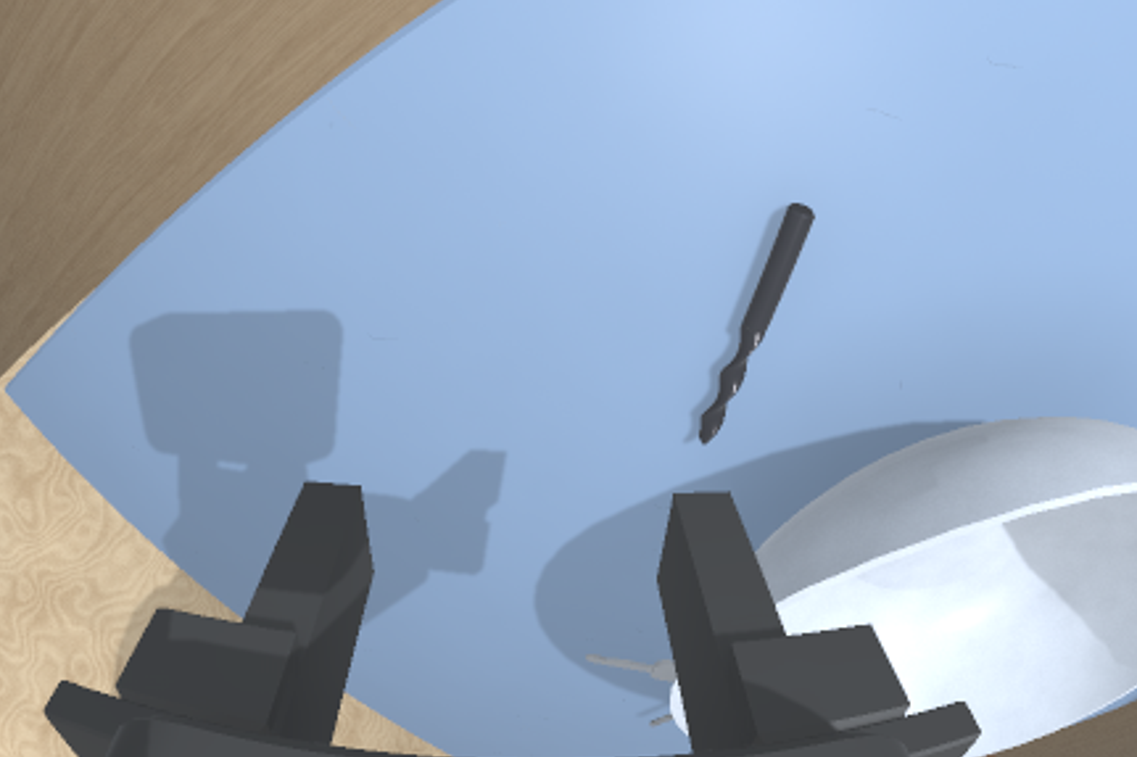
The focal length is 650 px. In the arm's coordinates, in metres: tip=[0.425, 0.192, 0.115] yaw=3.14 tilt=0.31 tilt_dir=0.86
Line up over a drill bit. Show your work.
Drill bit: at (761, 312)
Spot straight below the gripper: (583, 288)
Error right in the image ≈ 0.044 m
Error up in the image ≈ 0.004 m
Image right, in the arm's axes = (cos(yaw), sin(yaw)) = (cos(3.14), sin(3.14)) = (-1.000, 0.002)
Image up, in the arm's axes = (-sin(yaw), cos(yaw)) = (-0.002, -1.000)
Move = error right * image right + error up * image up = 0.044 * (-1.000, 0.002) + 0.004 * (-0.002, -1.000) = (-0.044, -0.004) m
New position = tip + move = (0.425, 0.192) + (-0.044, -0.004) = (0.381, 0.188) m
Distance to move = sqrt((-0.044)^2 + (-0.004)^2) = 0.044 m
Lined up before moving (within 0.02 m)? 0.044 >= 0.02, so no
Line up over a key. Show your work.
Key: at (655, 668)
Spot straight below the gripper: (583, 288)
Error right in the image ≈ 0.053 m
Error up in the image ≈ -0.208 m
Image right, in the arm's axes = (cos(yaw), sin(yaw)) = (cos(3.14), sin(3.14)) = (-1.000, 0.002)
Image up, in the arm's axes = (-sin(yaw), cos(yaw)) = (-0.002, -1.000)
Move = error right * image right + error up * image up = 0.053 * (-1.000, 0.002) + (-0.208) * (-0.002, -1.000) = (-0.053, 0.208) m
New position = tip + move = (0.425, 0.192) + (-0.053, 0.208) = (0.372, 0.400) m
Distance to move = sqrt((-0.053)^2 + 0.208^2) = 0.215 m
Lined up before moving (within 0.02 m)? 0.215 >= 0.02, so no
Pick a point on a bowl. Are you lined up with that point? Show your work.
Bowl: at (1022, 584)
Spot straight below the gripper: (583, 288)
Error right in the image ≈ 0.185 m
Error up in the image ≈ -0.101 m
Image right, in the arm's axes = (cos(yaw), sin(yaw)) = (cos(3.14), sin(3.14)) = (-1.000, 0.002)
Image up, in the arm's axes = (-sin(yaw), cos(yaw)) = (-0.002, -1.000)
Move = error right * image right + error up * image up = 0.185 * (-1.000, 0.002) + (-0.101) * (-0.002, -1.000) = (-0.185, 0.101) m
New position = tip + move = (0.425, 0.192) + (-0.185, 0.101) = (0.240, 0.293) m
Distance to move = sqrt((-0.185)^2 + 0.101^2) = 0.211 m
Lined up (within 0.02 m)? 0.211 >= 0.02, so no
